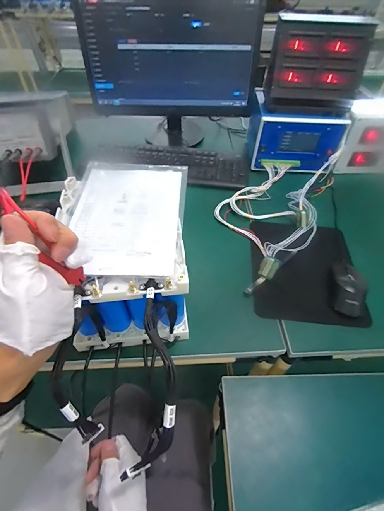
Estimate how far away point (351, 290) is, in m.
0.485
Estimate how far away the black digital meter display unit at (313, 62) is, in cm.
60.1
